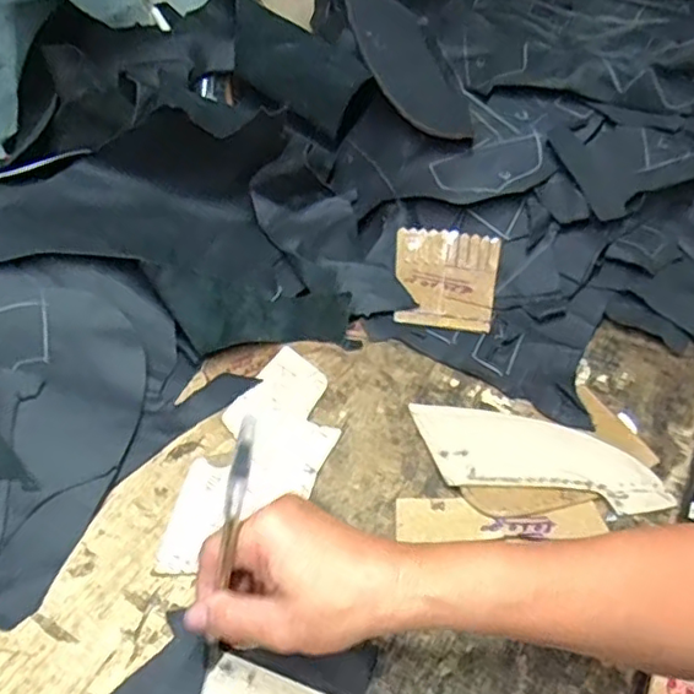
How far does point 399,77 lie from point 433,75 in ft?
0.102

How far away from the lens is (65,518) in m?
0.424

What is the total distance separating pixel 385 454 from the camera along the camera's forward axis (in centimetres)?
47.8

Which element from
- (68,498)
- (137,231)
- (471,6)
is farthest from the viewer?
(471,6)

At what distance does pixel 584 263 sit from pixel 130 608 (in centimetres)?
43.0

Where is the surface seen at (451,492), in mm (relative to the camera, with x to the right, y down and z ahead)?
(69, 96, 456)

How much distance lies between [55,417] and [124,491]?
0.066m

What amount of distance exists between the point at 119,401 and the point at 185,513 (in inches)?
3.75

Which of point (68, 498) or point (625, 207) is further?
point (625, 207)

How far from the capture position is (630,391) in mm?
526

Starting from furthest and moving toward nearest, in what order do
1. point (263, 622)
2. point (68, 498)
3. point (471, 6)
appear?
point (471, 6) → point (68, 498) → point (263, 622)

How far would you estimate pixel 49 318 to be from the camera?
491mm

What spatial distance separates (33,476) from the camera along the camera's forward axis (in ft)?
1.409

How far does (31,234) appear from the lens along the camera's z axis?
19.86 inches

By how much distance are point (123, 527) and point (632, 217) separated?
18.80 inches

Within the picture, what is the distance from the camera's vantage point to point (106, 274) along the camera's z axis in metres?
0.521

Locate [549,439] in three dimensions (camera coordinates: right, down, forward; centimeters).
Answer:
(14.3, 6.5, 48.6)

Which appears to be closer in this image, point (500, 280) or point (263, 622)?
point (263, 622)

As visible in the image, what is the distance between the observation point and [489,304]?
0.568 metres

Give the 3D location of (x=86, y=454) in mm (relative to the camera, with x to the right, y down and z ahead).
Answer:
(-167, 69, 444)

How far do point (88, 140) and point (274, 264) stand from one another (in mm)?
181

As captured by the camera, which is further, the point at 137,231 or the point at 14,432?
the point at 137,231

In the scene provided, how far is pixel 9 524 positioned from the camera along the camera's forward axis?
415 mm
